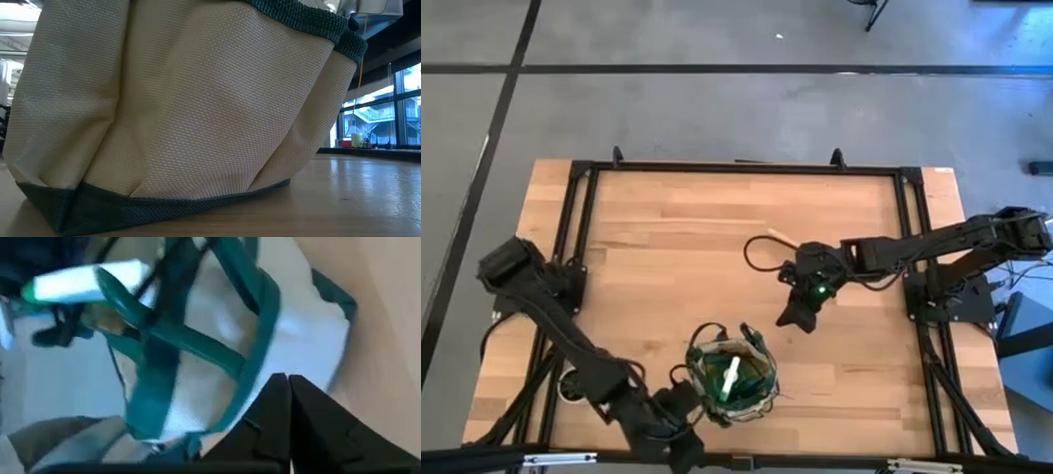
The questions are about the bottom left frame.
Assess if the spot at column 310, row 433 is at a larger distance from the camera than the bag at column 294, row 341. (Y/N)
N.

Compare the depth of the spot at column 419, row 343 and the spot at column 274, row 435. Which is farther?
The spot at column 419, row 343.

What's the range from the camera to the spot at column 24, row 436 (cm)?
72.5 centimeters.

Tell me the distance from the viewpoint to the spot at column 396, row 258. Measure in cm.
20.3 centimeters.

Please report the distance between the lens and the spot at column 411, row 314. Measure in cm.
19.6 centimeters.

Depth to the spot at column 309, row 356, please. Measure in cm.
18.9 centimeters.

Determine the distance from the bag at column 294, row 341 to the spot at column 24, row 436. Measure in cm.
68.9 centimeters.

I'm wondering how far the spot at column 411, row 314 is from the spot at column 309, row 356. Measure in cm.
7.1 centimeters.

